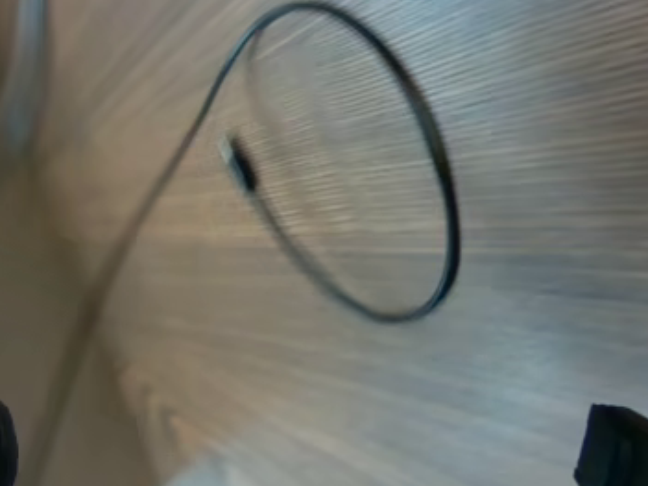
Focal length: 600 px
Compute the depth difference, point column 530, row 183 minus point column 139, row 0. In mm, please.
-168 mm.
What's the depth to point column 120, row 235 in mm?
590 mm.
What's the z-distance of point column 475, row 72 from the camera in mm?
200 mm.
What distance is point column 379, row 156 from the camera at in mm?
253 mm.
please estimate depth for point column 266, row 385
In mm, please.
444 mm.
